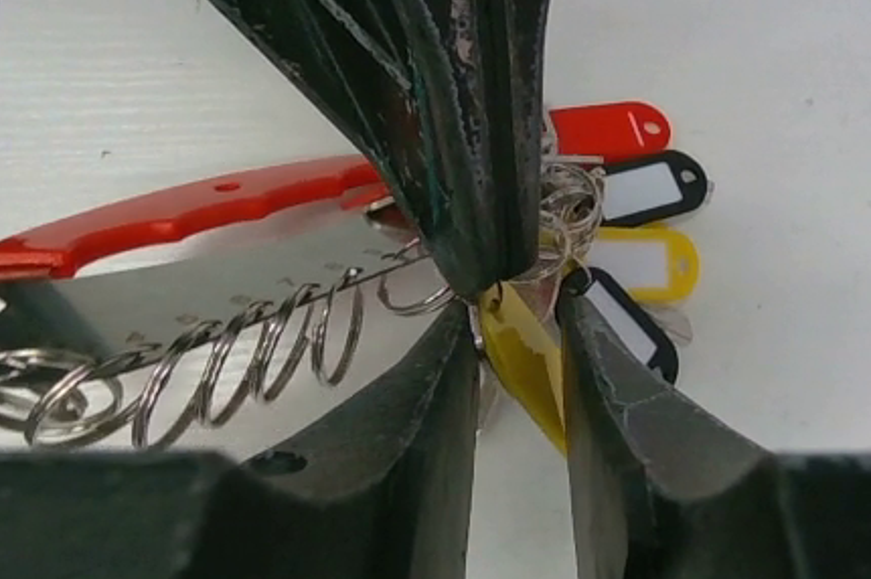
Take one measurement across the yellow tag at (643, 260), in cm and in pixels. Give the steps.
Actual size ≈ 2.4 cm
Edge pixels: (643, 227), (643, 302)
Size in the image = 302 − 227 = 75 px
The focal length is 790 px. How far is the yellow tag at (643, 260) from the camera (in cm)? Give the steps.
Depth = focal length × actual size / size in the image = 790 × 2.4 / 75 = 25.3 cm
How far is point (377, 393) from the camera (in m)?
0.096
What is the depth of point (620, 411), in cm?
8.9
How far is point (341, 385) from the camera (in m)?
0.217
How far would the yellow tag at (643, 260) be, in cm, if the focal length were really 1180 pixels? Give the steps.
Depth = focal length × actual size / size in the image = 1180 × 2.4 / 75 = 37.8 cm
